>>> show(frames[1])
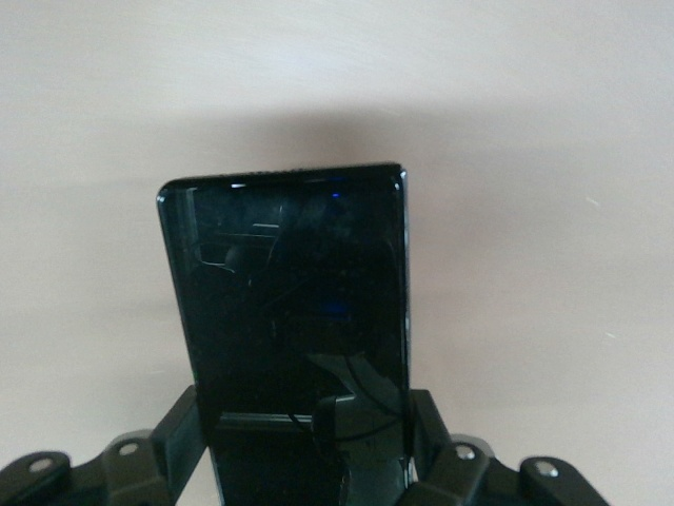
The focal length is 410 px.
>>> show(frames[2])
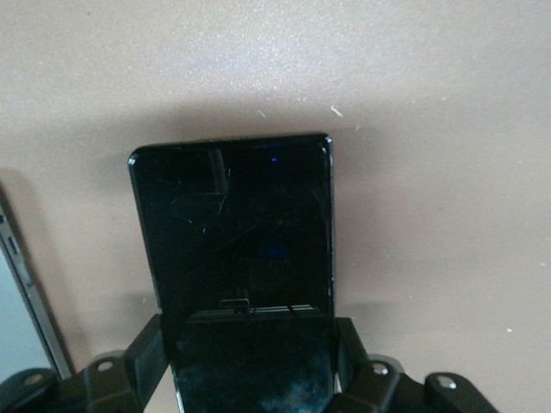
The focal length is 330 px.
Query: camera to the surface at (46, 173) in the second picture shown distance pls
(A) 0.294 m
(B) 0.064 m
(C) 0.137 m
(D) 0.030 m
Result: C
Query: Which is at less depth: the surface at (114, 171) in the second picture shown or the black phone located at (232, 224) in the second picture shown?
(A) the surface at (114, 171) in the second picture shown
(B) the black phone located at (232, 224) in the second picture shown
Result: B
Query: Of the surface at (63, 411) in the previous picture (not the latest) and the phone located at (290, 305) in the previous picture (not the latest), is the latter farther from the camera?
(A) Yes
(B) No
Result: B
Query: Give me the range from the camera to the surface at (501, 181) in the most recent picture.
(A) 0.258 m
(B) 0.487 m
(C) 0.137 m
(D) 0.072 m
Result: C
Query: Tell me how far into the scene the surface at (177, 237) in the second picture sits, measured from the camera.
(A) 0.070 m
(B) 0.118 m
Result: B
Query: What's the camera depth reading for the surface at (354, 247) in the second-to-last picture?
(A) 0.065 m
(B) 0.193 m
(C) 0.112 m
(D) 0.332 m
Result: C
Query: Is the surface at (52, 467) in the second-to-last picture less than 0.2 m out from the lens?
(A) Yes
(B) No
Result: A
